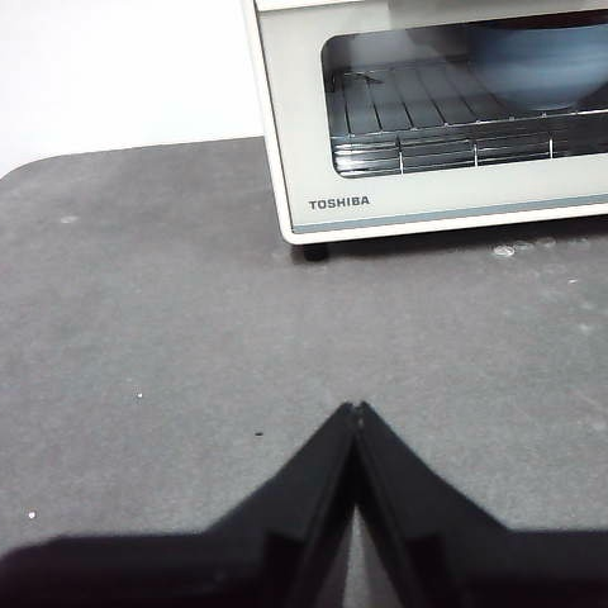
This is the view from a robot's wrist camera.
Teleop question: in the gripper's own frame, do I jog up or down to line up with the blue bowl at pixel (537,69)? up
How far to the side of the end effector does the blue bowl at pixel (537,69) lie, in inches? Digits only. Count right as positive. 5
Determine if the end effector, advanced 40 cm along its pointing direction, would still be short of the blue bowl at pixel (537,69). no
